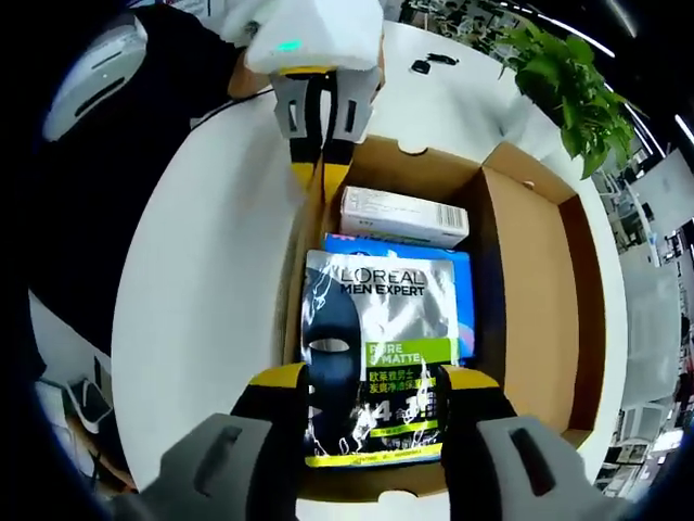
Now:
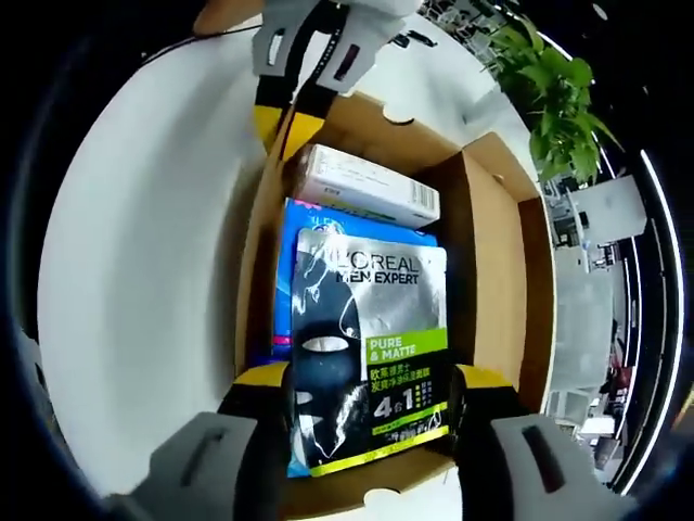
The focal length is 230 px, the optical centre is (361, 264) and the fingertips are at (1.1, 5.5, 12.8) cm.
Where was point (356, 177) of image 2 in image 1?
[381, 208]
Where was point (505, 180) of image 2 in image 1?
[536, 185]
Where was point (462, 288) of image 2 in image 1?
[492, 297]
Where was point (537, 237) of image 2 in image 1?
[580, 237]
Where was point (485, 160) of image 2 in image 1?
[507, 169]
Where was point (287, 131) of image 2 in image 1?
[322, 180]
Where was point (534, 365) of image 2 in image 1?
[586, 376]
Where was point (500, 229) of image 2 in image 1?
[537, 236]
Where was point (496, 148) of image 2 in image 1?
[513, 155]
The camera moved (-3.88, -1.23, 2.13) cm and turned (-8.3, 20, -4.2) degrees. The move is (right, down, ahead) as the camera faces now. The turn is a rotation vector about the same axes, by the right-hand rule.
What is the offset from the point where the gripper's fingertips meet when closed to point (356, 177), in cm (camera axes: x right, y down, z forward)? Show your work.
Match in image 1: (381, 208)
Lens distortion: small
Corrected for the turn = (381, 208) rotated by (8.3, -20, 4.2) degrees = (304, 167)
Disparity in x = 304 - 356 = -52 px
Pixels from centre = 304 - 361 = -57 px
Depth = (focal length * move right - pixels from centre * move ahead) / disparity = (230 * (-3.88) - (-57) * 2.13) / (-52) = (-892.4 - (-121.41)) / (-52) = -770.99 / (-52) = 14.8 cm
Right of the camera: about -0.4 cm
Down from the camera: about -5.9 cm
From the fingertips = (right, down, depth) - fingertips = (-0.4, -5.9, 14.8) - (1.1, 5.5, 12.8) = (-1.5, -11.4, 2.0) cm
Between the fingers? no
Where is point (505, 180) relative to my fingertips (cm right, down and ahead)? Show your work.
Match in image 1: (536, 185)
Lens distortion: too large to triangulate
Depth: about 22.9 cm
Right of the camera: about 17.7 cm
Down from the camera: about -10.4 cm
From the fingertips = (right, down, depth) - fingertips = (17.7, -10.4, 22.9) - (1.1, 5.5, 12.8) = (16.6, -15.9, 10.1) cm
Between the fingers? no
